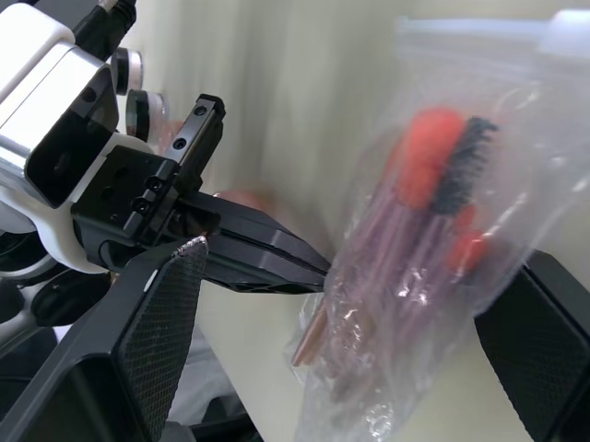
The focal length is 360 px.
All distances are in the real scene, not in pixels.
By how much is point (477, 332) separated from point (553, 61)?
57 millimetres

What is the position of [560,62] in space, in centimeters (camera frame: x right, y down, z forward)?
(5.1, -3.0, 6.9)

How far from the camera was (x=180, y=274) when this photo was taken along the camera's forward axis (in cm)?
8.0

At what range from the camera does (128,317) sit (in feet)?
0.20

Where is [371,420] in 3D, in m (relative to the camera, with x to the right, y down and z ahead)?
(0.022, 0.058, 0.103)

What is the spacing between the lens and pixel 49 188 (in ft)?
0.36

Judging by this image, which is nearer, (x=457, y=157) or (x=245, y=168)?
(x=457, y=157)

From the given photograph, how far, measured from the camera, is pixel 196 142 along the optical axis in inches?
5.84

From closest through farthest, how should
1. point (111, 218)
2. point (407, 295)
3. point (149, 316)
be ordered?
point (149, 316), point (407, 295), point (111, 218)

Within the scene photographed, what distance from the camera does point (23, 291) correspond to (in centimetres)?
31.5

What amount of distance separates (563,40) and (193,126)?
125 mm

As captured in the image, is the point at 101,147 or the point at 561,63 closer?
the point at 561,63

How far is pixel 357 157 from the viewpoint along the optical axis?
121mm

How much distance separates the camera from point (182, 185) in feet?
0.46

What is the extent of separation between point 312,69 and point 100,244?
103 millimetres

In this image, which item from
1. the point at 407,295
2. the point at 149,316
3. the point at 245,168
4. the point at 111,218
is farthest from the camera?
the point at 245,168

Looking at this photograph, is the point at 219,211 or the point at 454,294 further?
the point at 219,211

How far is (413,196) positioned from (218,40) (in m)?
0.17

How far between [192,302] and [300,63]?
0.11 m

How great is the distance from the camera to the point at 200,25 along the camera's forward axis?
23.1cm

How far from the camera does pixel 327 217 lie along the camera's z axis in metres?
0.13

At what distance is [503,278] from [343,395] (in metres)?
0.06

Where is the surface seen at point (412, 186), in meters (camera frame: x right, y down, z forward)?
(0.028, -0.007, 0.086)
